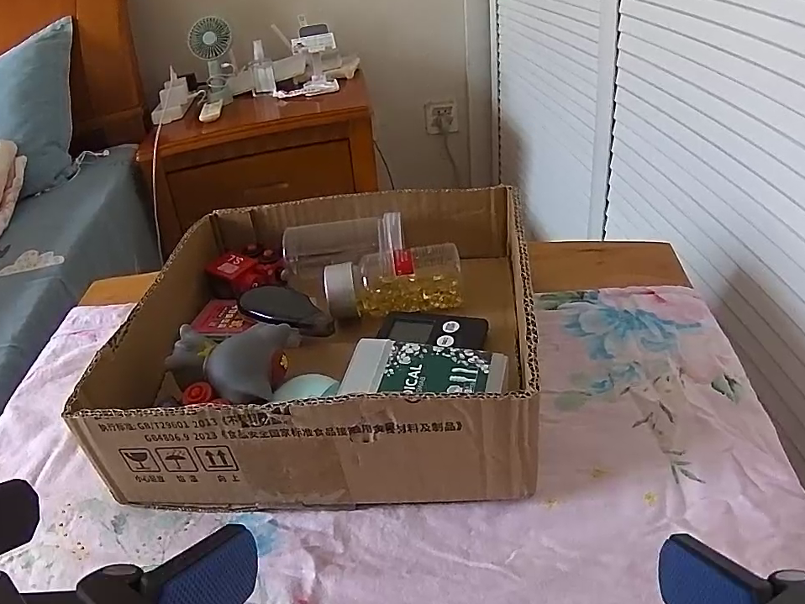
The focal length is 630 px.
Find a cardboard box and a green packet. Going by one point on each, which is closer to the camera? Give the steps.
Cardboard box: pixel (371, 449), depth ≈ 29.7 cm
Green packet: pixel (381, 365), depth ≈ 33.0 cm
Depths: 29.7 < 33.0
Answer: cardboard box
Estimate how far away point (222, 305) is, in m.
0.441
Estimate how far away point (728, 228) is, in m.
0.572
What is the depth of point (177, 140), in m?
1.056
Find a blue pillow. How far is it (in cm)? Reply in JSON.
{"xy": [17, 96], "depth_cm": 91.9}
